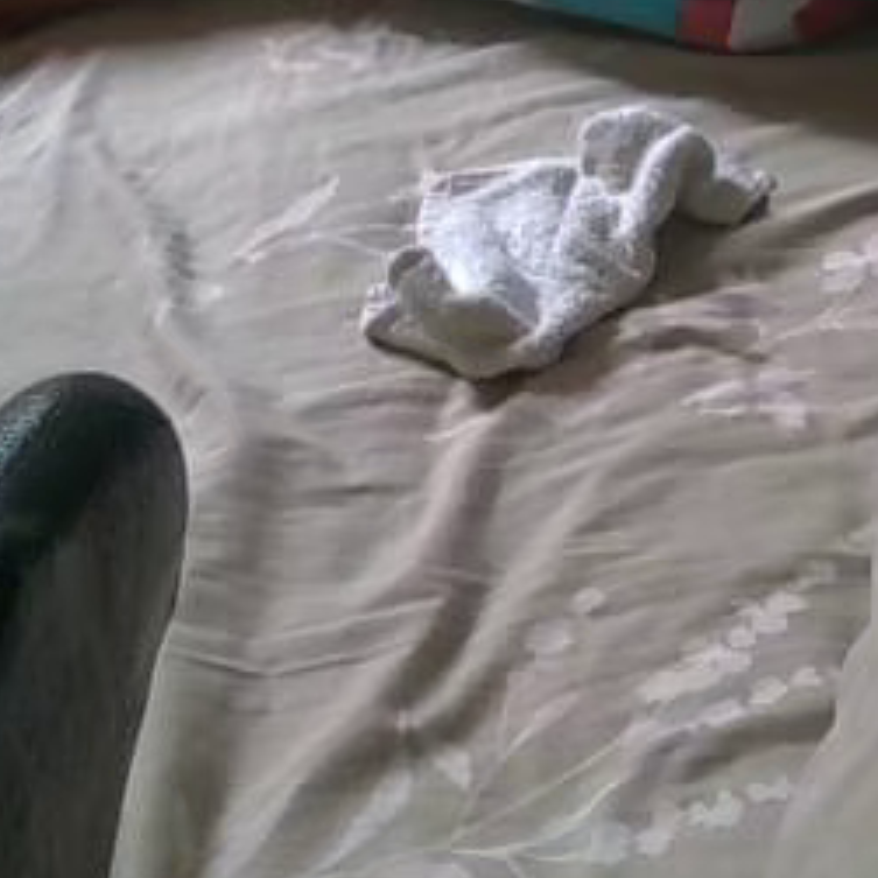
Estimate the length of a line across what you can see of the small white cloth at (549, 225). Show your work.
True span ≈ 16.8 cm
Edge pixels: (391, 344), (683, 126)
Span in the image = √((683 - 391)² + (344 - 126)²) = 364 px
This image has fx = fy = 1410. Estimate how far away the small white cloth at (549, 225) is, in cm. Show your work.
Depth = focal length × true span / span in the image = 1410 × 16.8 / 364 = 65.1 cm
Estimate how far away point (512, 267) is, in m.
0.629
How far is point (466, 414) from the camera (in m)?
0.588
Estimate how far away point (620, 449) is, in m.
0.550
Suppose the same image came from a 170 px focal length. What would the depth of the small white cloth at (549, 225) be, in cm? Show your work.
Depth = focal length × true span / span in the image = 170 × 16.8 / 364 = 7.8 cm
